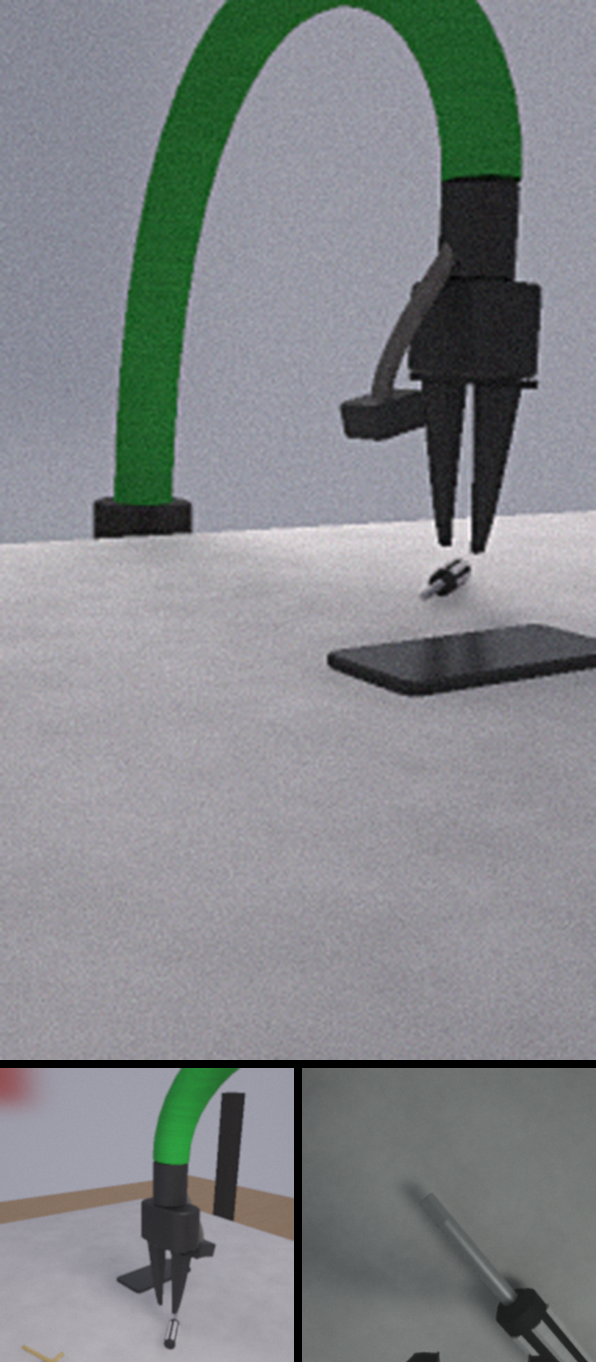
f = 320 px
Not the pixel distance, the real one: how far is the screwdriver at x=522, y=1308 from the surface at x=308, y=1119 in cm? No need to be exact.
=> about 11 cm
Range to the surface at x=425, y=1344 in cm? No need to be exact.
=> about 13 cm
Checking: how far is the surface at x=444, y=1332 from the surface at x=321, y=1154 in cm? No need to be exact.
=> about 9 cm
The screwdriver at x=522, y=1308 — depth in cm? No need to be exact.
=> about 10 cm
Please compute the straight-line distance between the surface at x=425, y=1344 and the surface at x=403, y=1169. In cm, please. No need to be exact.
=> about 7 cm
I'd like the distance from the camera to the surface at x=321, y=1154. In cm, please. No need to be exact.
=> about 12 cm
Depth estimate for the surface at x=308, y=1119, please. In cm, please. No need to be exact.
=> about 11 cm
Give the depth of the surface at x=444, y=1332 relative to the camera. In cm, please. No need to be exact.
=> about 13 cm
